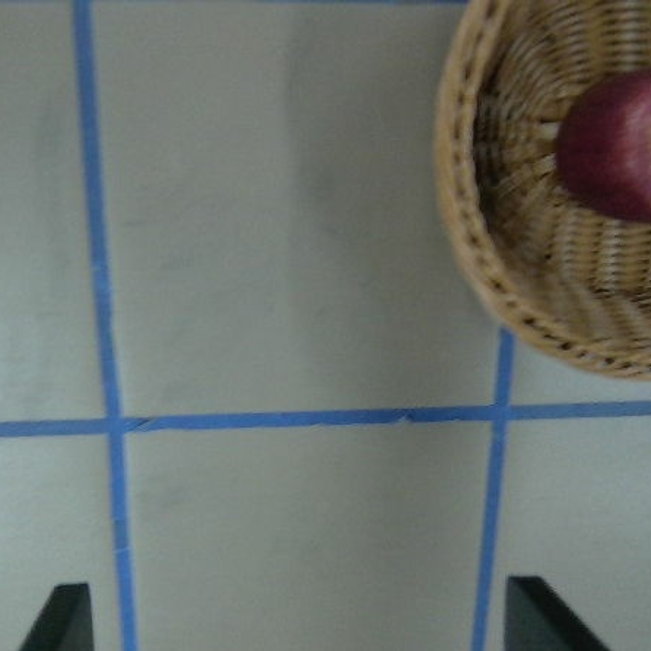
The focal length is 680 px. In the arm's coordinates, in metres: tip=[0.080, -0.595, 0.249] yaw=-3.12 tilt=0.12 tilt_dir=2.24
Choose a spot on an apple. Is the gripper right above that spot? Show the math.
Apple: at (631, 142)
Going straight down, the gripper lands at: (235, 365)
Offset right in the image ≈ 0.183 m
Offset up in the image ≈ 0.117 m
Image right, in the arm's axes = (cos(yaw), sin(yaw)) = (cos(-3.12), sin(-3.12)) = (-1.000, -0.022)
Image up, in the arm's axes = (-sin(yaw), cos(yaw)) = (0.022, -1.000)
Move = offset right × image right + offset up × image up = 0.183 × (-1.000, -0.022) + 0.117 × (0.022, -1.000) = (-0.180, -0.121) m
New position = tip + move = (0.080, -0.595) + (-0.180, -0.121) = (-0.100, -0.716) m
Distance to move = √((-0.180)² + (-0.121)²) = 0.217 m
Lined up (within 0.02 m)? 0.217 ≥ 0.02, so no
